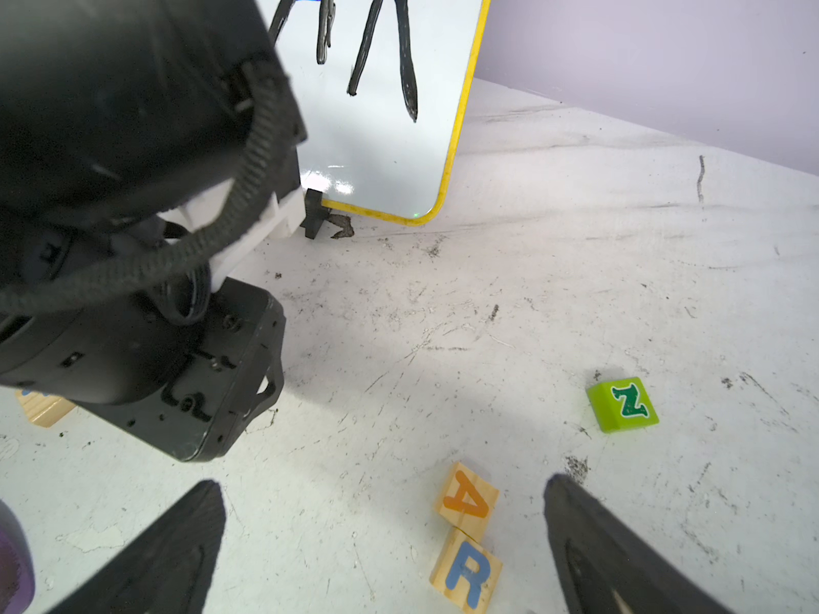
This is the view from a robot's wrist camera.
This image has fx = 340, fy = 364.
if the hand moves 5 inches straight ahead, does it still fall short of the whiteboard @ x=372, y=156
yes
Which direction and how far sideways to align the fingertips with the block @ x=465, y=576? No need to be exact.
right by 2 inches
vertical gripper-frame offset to the block @ x=465, y=576? No need to be exact.
down by 5 inches
